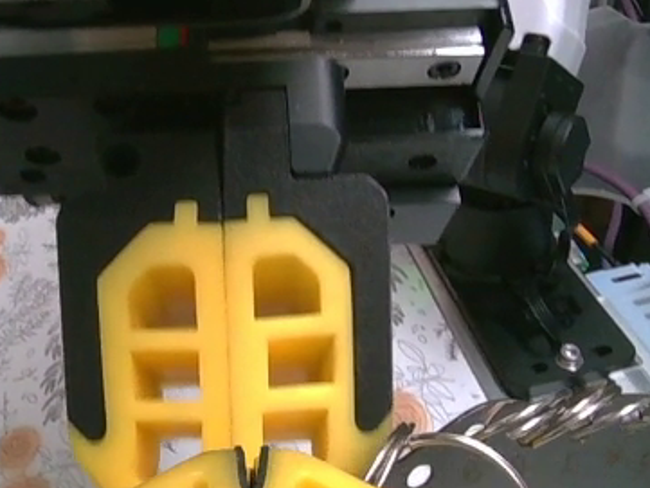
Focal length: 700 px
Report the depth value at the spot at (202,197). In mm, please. 110 mm.
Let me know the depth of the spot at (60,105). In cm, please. 10.9 cm.
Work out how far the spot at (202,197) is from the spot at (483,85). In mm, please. 62 mm.
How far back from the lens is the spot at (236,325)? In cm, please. 10.7 cm.
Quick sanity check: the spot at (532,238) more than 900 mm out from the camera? No.
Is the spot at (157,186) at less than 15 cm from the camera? Yes.
